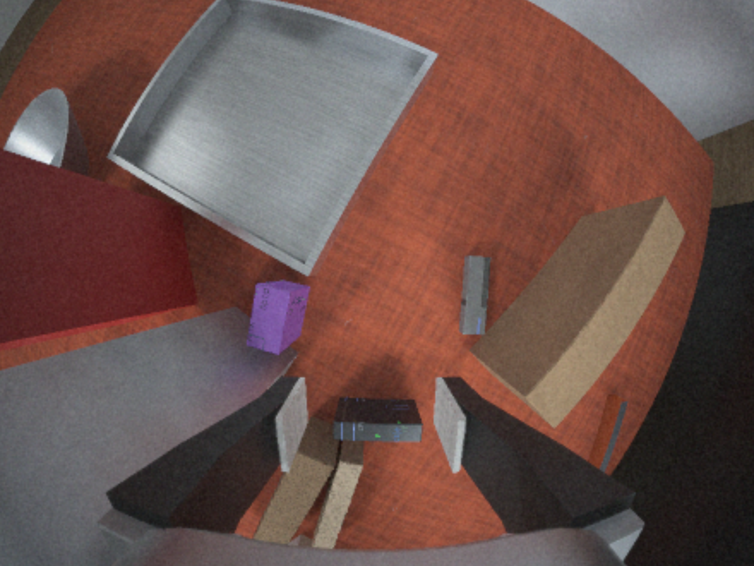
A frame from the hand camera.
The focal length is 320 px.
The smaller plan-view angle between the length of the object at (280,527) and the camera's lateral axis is 64°.
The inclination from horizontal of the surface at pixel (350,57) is 0°.
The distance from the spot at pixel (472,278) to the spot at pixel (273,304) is 5.3 inches.
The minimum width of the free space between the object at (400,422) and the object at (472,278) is 2.5 inches.
